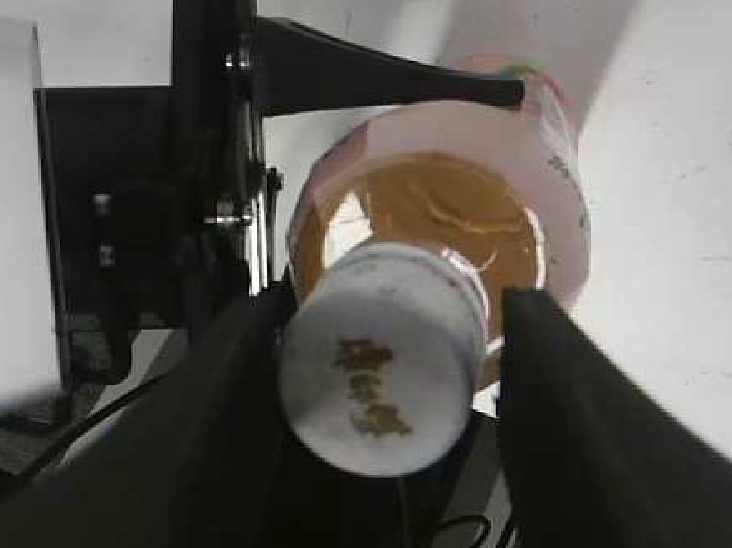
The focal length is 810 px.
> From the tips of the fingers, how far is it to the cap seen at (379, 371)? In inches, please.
Estimated at 0.4 in.
